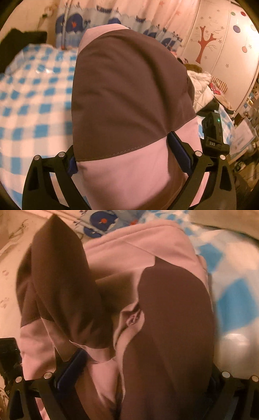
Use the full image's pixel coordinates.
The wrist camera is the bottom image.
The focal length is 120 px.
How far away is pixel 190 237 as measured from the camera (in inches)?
8.25

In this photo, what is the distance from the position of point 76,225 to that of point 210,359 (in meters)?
1.241

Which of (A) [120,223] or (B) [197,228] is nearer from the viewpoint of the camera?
(B) [197,228]

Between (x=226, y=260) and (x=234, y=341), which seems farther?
(x=226, y=260)

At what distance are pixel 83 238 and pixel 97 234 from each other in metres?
0.312

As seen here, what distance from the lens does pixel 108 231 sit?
34.86 inches

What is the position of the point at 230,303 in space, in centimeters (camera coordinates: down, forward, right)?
(-1.3, 10.0, 11.0)

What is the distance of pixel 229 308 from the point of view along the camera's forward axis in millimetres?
99

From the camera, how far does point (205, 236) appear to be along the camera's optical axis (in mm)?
170

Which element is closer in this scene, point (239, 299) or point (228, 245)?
point (239, 299)

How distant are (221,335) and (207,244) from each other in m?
0.166

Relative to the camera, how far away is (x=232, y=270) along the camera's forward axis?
0.106 meters

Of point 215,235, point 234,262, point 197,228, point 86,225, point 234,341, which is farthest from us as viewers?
point 86,225

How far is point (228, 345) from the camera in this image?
86 mm

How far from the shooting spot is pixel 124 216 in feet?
2.525

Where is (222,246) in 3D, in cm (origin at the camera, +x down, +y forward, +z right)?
(-11.0, 12.7, 14.6)

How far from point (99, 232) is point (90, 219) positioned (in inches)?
6.60

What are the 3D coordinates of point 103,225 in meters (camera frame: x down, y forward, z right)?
(-0.792, 0.846, -0.240)

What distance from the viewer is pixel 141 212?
0.735 m

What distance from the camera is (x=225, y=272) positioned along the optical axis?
0.377 feet

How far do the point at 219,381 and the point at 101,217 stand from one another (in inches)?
47.63

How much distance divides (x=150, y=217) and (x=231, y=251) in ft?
1.816

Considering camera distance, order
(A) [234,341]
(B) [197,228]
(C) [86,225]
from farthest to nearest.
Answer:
(C) [86,225], (B) [197,228], (A) [234,341]
